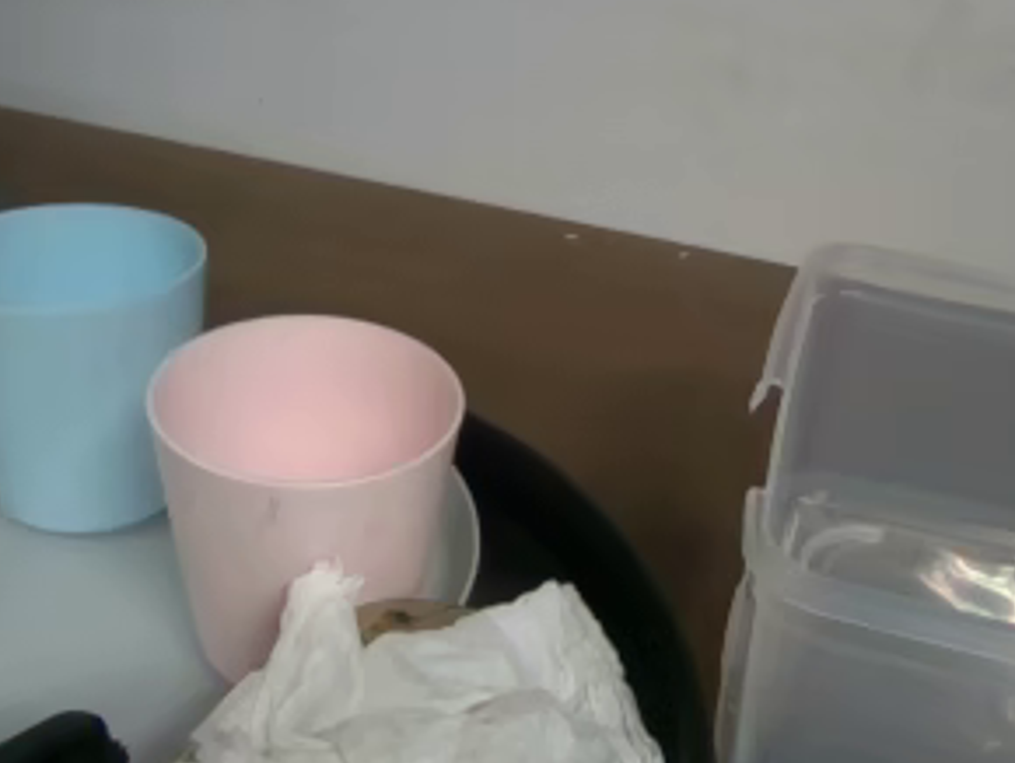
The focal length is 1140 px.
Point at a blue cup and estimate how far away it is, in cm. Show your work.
Location: (61, 260)
Opposite edges: (59, 208), (59, 530)
Size in pixels = 530 - 208 = 322 px
True size ≈ 10.0 cm
Distance = focal length · true size / size in pixels = 1140 · 10.0 / 322 = 35.4 cm
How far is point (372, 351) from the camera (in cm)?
31.3
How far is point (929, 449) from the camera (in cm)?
41.1
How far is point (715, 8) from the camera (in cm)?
57.4
